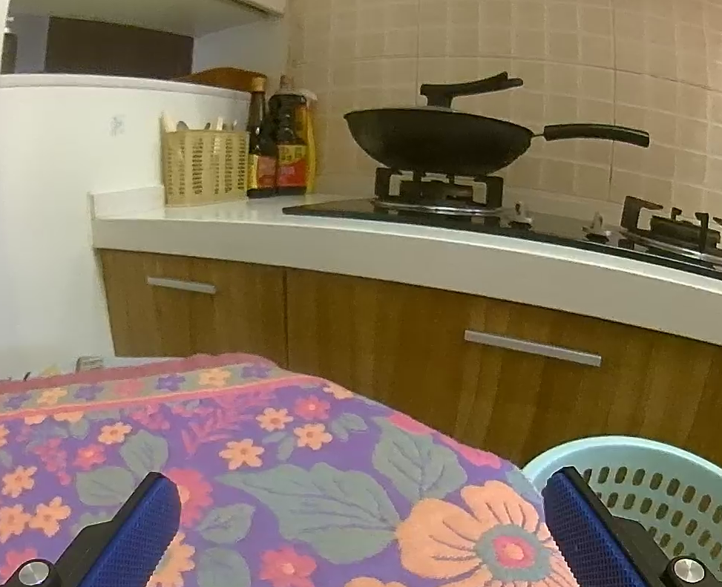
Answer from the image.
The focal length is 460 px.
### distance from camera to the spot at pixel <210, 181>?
827 millimetres.

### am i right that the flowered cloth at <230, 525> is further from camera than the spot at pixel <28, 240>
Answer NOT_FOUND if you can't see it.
No.

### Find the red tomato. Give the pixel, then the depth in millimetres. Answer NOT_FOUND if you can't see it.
NOT_FOUND

